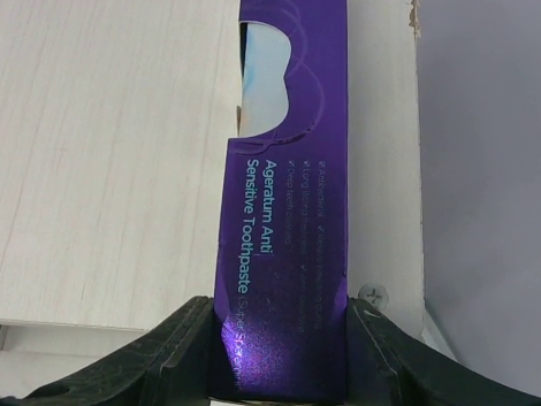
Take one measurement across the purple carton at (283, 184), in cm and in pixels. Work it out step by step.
Physical size ≈ 3.9 cm
Edge pixels: (224, 184), (346, 186)
Size in pixels = sqrt((346 - 224)^2 + (186 - 184)^2) = 122 px
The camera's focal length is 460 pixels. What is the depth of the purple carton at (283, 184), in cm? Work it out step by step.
Depth = focal length * physical size / size in pixels = 460 * 3.9 / 122 = 14.7 cm
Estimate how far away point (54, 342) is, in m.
0.454
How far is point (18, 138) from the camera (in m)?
0.206
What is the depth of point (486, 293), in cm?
43.9
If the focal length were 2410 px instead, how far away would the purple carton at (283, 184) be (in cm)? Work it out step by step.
Depth = focal length * physical size / size in pixels = 2410 * 3.9 / 122 = 77.0 cm
